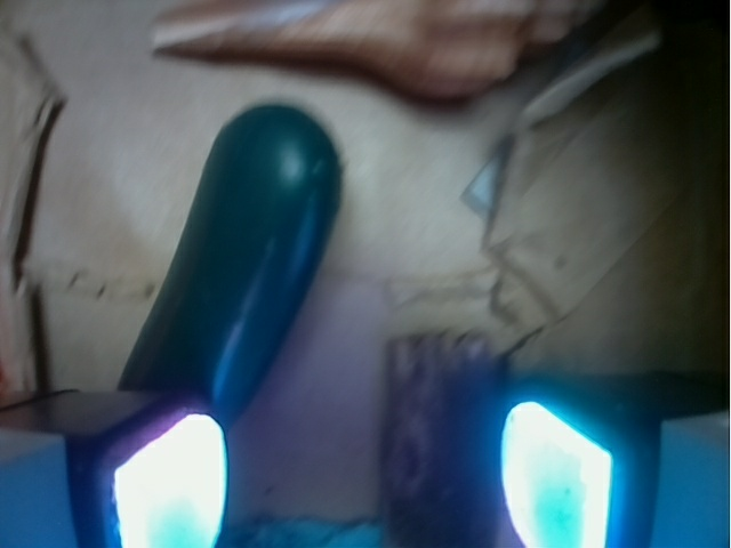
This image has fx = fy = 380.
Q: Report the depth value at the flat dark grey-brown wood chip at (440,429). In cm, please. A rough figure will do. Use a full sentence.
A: Relative to the camera, the flat dark grey-brown wood chip at (440,429) sits at a depth of 9 cm.
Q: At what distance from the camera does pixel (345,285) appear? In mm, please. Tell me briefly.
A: The distance between the lens and pixel (345,285) is 85 mm.
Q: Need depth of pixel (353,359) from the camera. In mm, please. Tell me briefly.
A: The z-distance from the camera to pixel (353,359) is 86 mm.
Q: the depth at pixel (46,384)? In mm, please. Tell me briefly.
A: In camera coordinates, pixel (46,384) has a depth of 78 mm.
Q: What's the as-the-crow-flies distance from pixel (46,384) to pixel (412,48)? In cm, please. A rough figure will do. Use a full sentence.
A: Pixel (412,48) lies at a distance from pixel (46,384) of about 10 cm.
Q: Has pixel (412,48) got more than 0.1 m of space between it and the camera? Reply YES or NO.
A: NO
